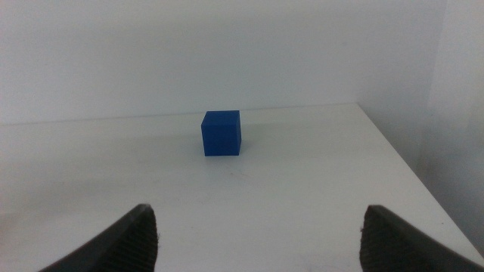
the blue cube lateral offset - left: 3.5cm
